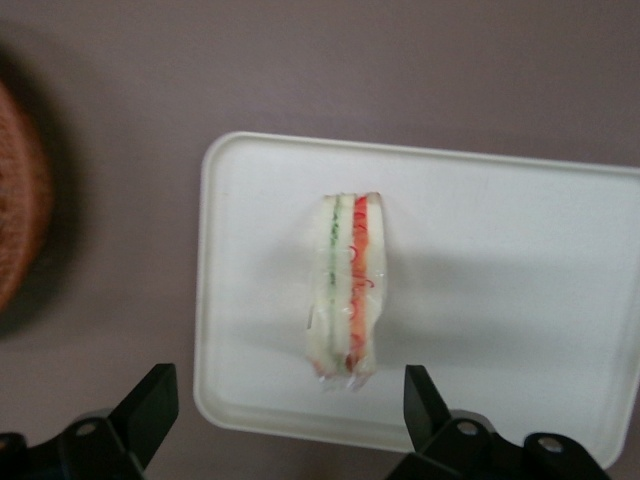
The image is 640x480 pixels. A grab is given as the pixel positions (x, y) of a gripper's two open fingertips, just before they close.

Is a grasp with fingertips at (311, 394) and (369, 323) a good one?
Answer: No

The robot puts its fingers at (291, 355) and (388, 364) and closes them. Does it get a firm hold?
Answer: Yes

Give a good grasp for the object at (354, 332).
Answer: [[296, 316], [394, 322]]

